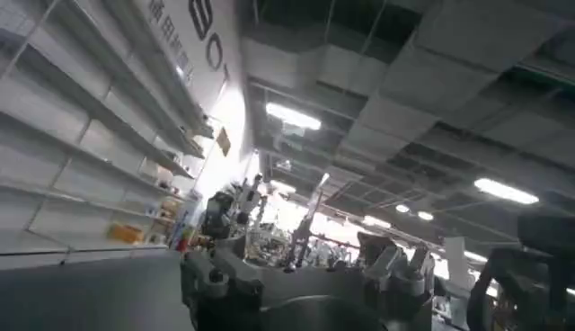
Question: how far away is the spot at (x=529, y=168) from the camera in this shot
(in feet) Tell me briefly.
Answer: 13.5 ft or so.

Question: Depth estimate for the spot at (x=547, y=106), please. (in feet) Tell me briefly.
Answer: 10.5 ft.

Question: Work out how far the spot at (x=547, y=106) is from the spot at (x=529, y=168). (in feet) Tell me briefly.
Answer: Looks like 4.2 ft.

